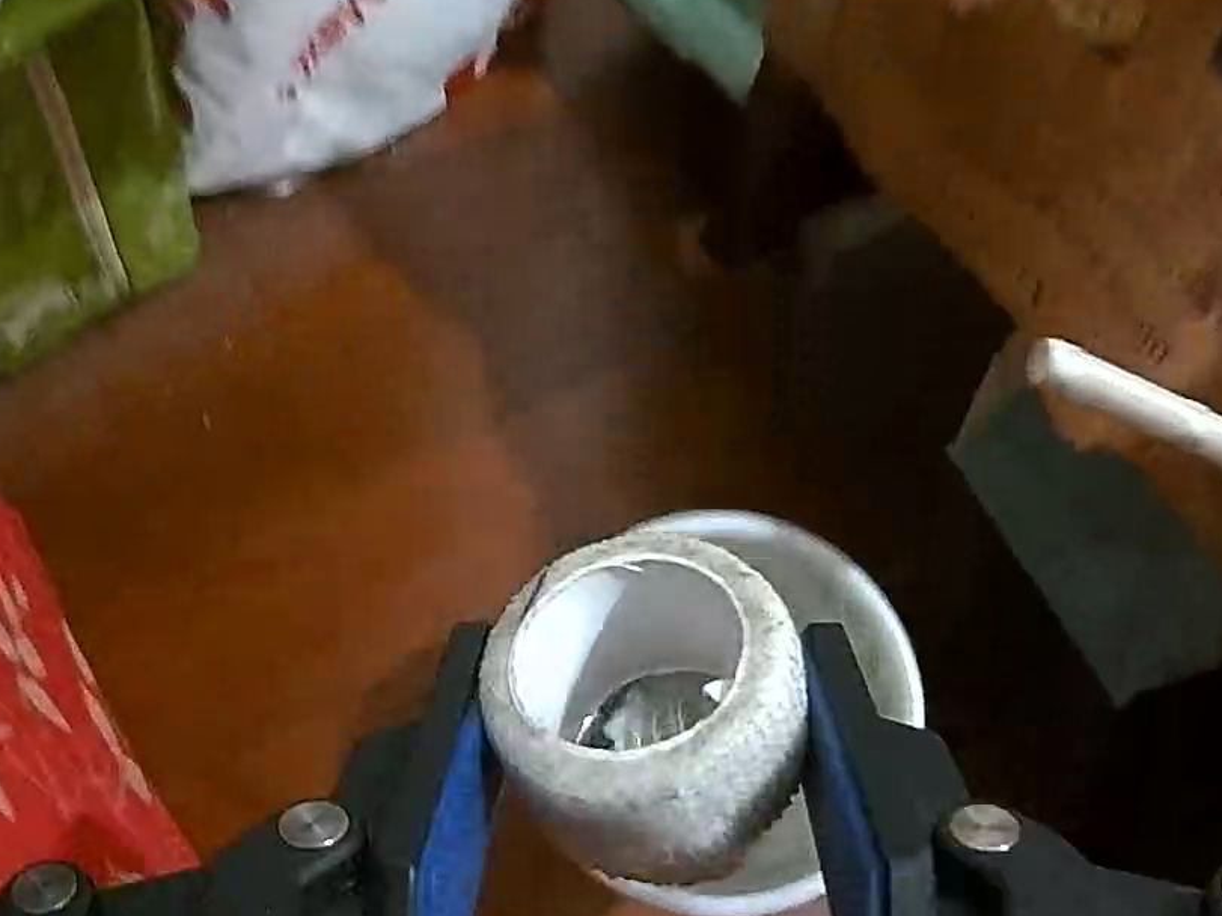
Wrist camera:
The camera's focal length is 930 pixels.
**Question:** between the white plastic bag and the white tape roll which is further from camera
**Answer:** The white plastic bag, I'd say.

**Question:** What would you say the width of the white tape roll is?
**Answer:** About 3.7 cm across.

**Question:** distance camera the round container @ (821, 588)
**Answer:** Depth: 43.7 cm.

